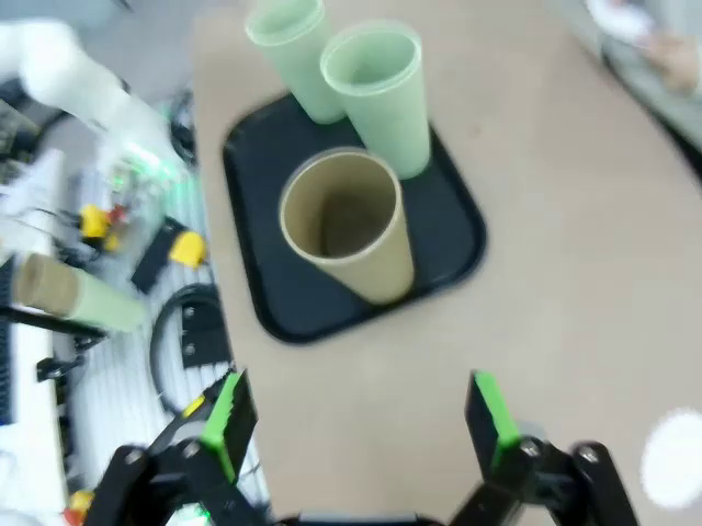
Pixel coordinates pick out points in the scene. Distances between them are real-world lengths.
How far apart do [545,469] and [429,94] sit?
47.6 cm

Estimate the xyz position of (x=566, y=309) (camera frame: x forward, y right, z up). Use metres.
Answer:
(0.356, 0.208, -0.036)

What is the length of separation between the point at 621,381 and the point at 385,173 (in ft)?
0.985

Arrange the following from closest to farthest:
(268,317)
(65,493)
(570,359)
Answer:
(570,359), (268,317), (65,493)

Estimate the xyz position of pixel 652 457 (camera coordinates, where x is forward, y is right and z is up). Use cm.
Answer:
(28.5, 29.2, -18.2)

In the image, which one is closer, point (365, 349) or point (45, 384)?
point (365, 349)

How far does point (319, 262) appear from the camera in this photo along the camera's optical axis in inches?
10.28

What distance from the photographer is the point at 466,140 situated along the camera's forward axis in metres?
0.437

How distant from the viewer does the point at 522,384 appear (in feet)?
1.139

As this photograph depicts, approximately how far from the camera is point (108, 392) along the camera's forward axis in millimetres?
643

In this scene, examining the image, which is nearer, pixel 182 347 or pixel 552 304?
pixel 552 304

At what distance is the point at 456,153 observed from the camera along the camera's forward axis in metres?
0.436

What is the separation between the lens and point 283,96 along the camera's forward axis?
51.6 cm

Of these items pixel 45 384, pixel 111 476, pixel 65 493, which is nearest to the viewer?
pixel 111 476

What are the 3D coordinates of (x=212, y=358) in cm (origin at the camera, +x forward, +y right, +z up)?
(59.0, -22.6, -13.4)

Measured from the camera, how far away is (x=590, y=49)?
428 millimetres

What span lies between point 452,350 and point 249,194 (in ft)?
1.025

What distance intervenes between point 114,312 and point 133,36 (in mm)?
2947

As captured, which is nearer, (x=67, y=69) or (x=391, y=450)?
(x=391, y=450)

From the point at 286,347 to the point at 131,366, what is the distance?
421mm

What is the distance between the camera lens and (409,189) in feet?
1.424

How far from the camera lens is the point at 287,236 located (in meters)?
0.271

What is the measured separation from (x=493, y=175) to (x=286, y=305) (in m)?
0.270
